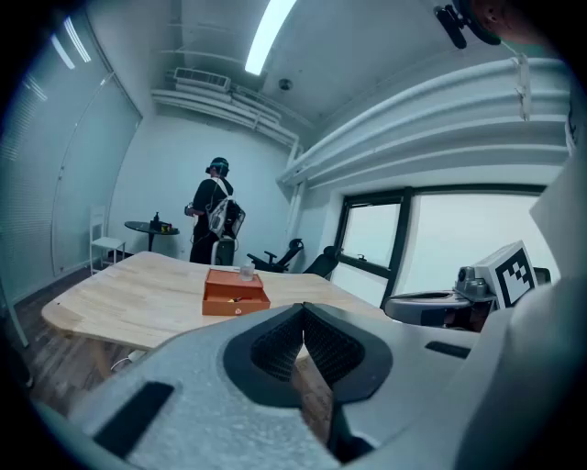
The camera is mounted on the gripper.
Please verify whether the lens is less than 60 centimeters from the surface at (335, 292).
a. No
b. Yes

a. No

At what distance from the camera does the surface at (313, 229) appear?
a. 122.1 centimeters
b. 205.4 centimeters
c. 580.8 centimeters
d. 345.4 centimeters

b. 205.4 centimeters

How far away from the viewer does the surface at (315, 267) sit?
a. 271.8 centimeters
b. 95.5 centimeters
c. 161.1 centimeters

c. 161.1 centimeters

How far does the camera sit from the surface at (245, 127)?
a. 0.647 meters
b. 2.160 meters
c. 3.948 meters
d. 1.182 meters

b. 2.160 meters

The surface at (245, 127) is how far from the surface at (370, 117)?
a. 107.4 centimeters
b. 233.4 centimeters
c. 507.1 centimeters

b. 233.4 centimeters

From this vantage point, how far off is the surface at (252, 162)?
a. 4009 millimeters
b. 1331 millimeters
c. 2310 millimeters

c. 2310 millimeters

